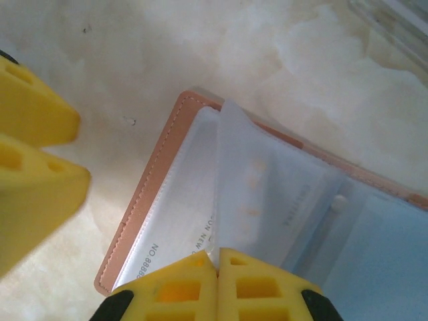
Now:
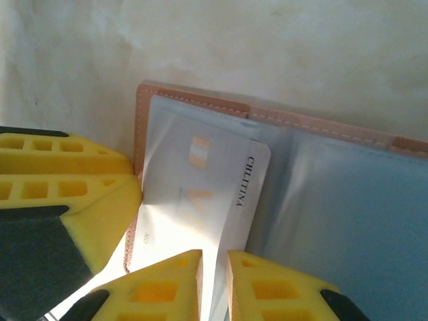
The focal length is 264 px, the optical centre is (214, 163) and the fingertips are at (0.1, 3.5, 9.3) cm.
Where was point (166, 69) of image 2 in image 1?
[313, 110]
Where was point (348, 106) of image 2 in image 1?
out of view
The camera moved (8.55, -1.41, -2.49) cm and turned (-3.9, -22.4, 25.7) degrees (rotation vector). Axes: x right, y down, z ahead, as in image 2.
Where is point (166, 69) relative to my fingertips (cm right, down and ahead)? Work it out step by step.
Same point in image 1: (313, 110)
Lens distortion: small
With the camera's turn undone = (313, 110) rotated by (3.9, 22.4, -25.7) degrees = (408, 0)
Shift in x = 408 - 166 = 242 px
Pixels from centre = 408 - 214 = 194 px
Depth = (focal length × move right - pixels from centre × move ahead) / shift = (264 × 8.55 - 194 × (-2.49)) / 242 = (2257.2 - (-483.06)) / 242 = 2740.26 / 242 = 11.3 cm
Right of the camera = (x - centre x) × depth / focal length = (166 - 214) × 11.3 / 264 = -2.1 cm
Down from the camera = (y - centre y) × depth / focal length = (69 - 163) × 11.3 / 264 = -4.0 cm
From the fingertips = (right, down, depth) - fingertips = (-2.1, -4.0, 11.3) - (0.1, 3.5, 9.3) = (-2.2, -7.5, 2.0) cm
Between the fingers? no
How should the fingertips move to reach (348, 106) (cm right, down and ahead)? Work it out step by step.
Same point in image 1: out of view, so can't triangulate
Estimated depth ≈ 7.8 cm
Right of the camera = (x - centre x) × depth / focal length = (348 - 214) × 7.8 / 264 = 4.0 cm
Down from the camera = (y - centre y) × depth / focal length = (106 - 163) × 7.8 / 264 = -1.7 cm
From the fingertips = (right, down, depth) - fingertips = (4.0, -1.7, 7.8) - (0.1, 3.5, 9.3) = (3.9, -5.2, -1.5) cm
Between the fingers? no
